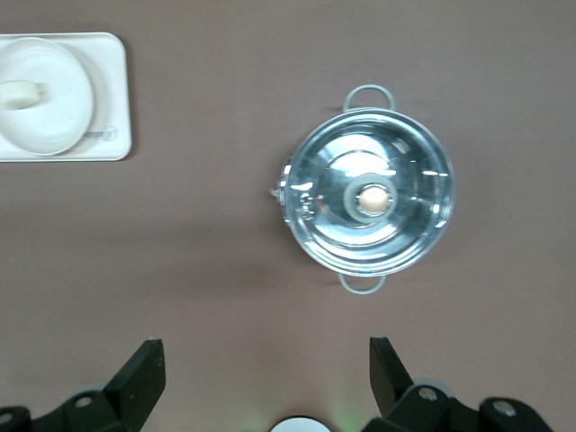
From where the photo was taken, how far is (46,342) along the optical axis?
2.328 feet

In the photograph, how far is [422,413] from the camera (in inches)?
3.75

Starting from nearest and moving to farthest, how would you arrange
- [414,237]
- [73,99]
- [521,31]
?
[414,237] < [521,31] < [73,99]

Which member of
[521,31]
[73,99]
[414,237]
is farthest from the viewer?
[73,99]

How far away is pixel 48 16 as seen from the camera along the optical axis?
0.610 metres

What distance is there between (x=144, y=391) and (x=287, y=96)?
558 mm

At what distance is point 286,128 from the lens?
0.618 m

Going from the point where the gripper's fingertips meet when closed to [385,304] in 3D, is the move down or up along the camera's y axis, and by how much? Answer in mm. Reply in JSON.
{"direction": "down", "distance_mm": 106}

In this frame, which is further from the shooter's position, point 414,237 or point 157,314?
point 157,314

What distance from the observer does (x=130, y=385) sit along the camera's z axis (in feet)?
0.383

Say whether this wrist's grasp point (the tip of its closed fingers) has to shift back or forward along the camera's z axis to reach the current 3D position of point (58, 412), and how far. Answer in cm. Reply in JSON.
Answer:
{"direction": "back", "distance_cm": 6.5}

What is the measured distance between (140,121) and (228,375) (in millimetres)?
520

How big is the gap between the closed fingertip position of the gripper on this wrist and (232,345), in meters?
0.570

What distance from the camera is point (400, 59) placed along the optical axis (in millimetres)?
590

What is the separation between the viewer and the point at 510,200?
617mm

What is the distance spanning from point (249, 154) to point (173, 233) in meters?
0.210

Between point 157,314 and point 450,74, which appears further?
point 157,314

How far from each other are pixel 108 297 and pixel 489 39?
839mm

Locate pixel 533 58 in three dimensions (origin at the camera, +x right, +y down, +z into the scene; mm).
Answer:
(408, -266, 579)

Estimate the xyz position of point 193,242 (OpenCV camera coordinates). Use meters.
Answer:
(-0.183, 0.048, 0.661)

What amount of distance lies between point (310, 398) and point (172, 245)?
41.1cm

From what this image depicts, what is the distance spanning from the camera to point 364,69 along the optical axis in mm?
596

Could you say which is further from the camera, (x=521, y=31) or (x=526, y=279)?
(x=526, y=279)

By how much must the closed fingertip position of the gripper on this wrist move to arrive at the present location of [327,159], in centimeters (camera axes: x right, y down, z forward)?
(7.3, -15.7, 42.1)

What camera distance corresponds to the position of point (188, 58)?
60.8 centimetres

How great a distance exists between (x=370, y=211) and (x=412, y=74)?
11.69 inches

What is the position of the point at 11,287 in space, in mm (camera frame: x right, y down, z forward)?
(-562, 141, 695)
